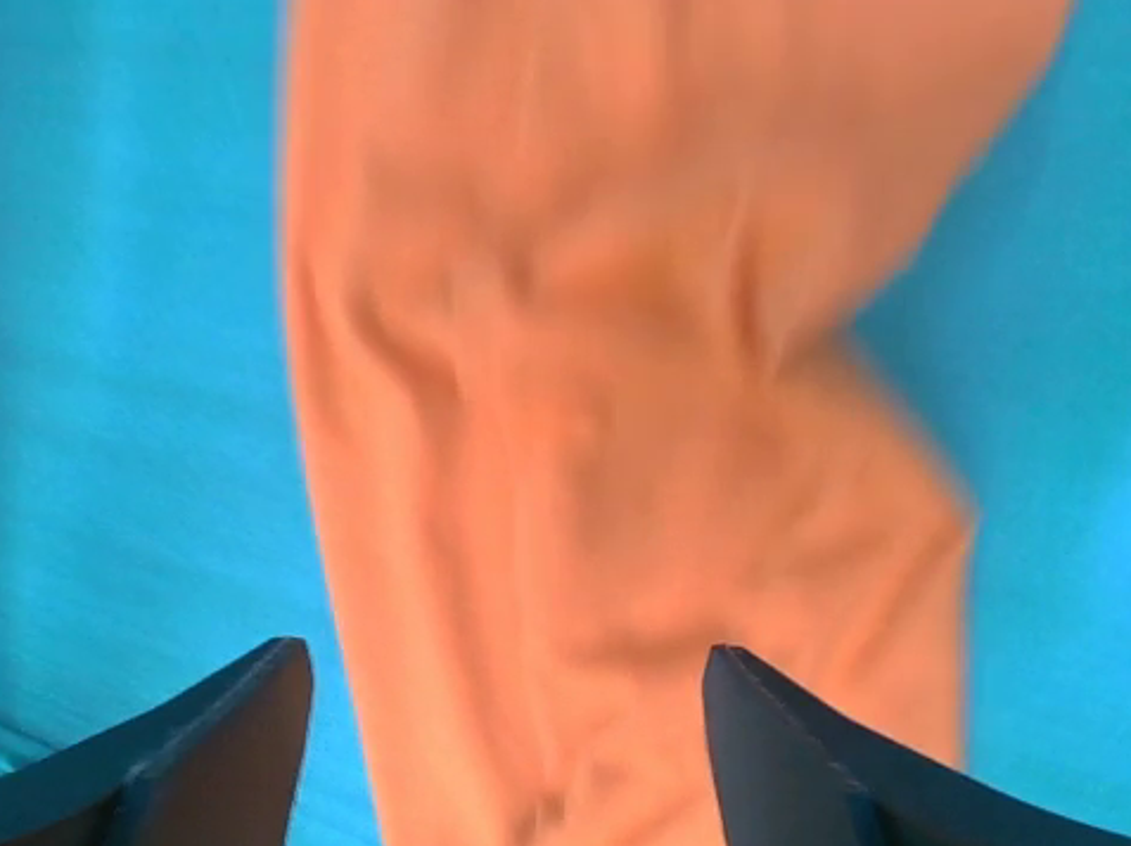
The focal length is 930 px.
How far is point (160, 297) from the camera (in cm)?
30.9
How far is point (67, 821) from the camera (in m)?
0.07
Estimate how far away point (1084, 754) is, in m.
0.23
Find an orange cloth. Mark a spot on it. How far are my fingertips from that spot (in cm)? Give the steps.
Where the fingertips would meet: pixel (500, 665), depth ≈ 14.9 cm
Orange cloth: pixel (591, 221), depth ≈ 24.6 cm
Ahead = object depth - fingertip depth = 24.6 - 14.9 = 9.7 cm
Right of the fingertips ≈ 2.2 cm
Down from the fingertips ≈ -10.6 cm
Straight-line distance = √(ahead² + right² + down²) = √(9.7² + 2.2² + (-10.6)²) = 14.5 cm
